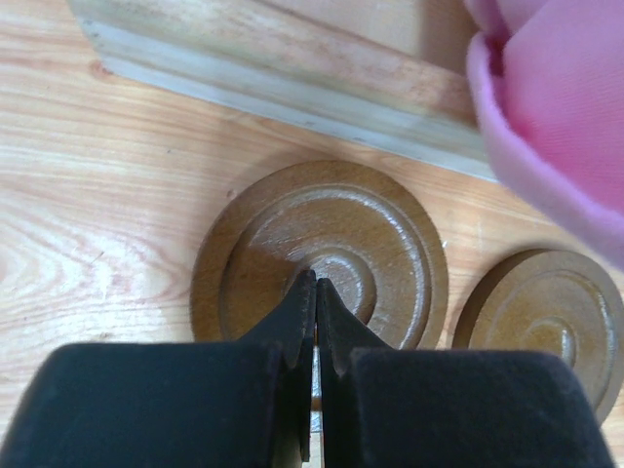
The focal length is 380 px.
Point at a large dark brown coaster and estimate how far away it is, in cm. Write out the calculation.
Location: (336, 218)
Endpoints: (201, 247), (444, 257)
Size in the image = √((444 - 201)² + (257 - 247)²) = 243 px
Physical size ≈ 10.2 cm
Distance = focal length · physical size / size in the image = 380 · 10.2 / 243 = 16.0 cm
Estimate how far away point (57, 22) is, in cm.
12.6
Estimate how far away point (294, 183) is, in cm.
14.5
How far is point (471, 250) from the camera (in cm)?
18.5
